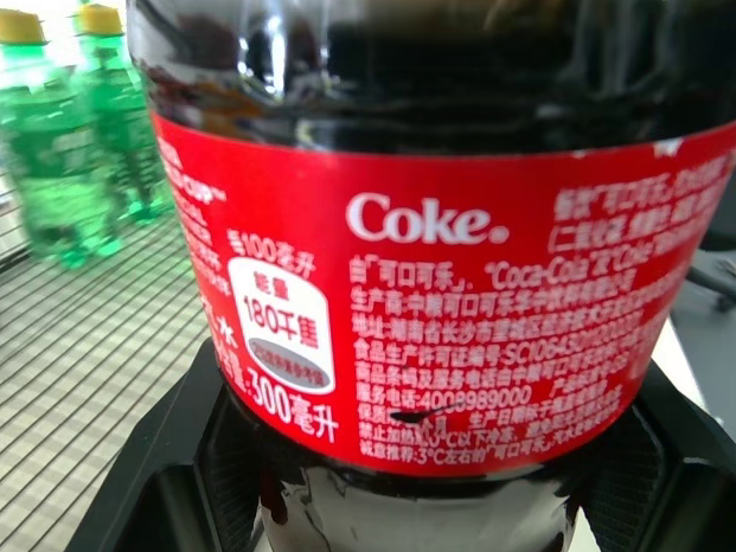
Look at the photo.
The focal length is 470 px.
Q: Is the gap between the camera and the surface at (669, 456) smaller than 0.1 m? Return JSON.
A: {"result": true}
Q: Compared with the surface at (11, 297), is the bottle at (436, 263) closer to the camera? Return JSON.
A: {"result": true}
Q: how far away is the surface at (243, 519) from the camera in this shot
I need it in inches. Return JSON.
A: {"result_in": 2.7}
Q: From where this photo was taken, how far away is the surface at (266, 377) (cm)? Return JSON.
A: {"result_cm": 5.6}
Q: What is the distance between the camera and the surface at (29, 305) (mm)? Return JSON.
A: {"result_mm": 311}
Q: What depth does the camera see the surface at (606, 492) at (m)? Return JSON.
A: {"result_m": 0.068}
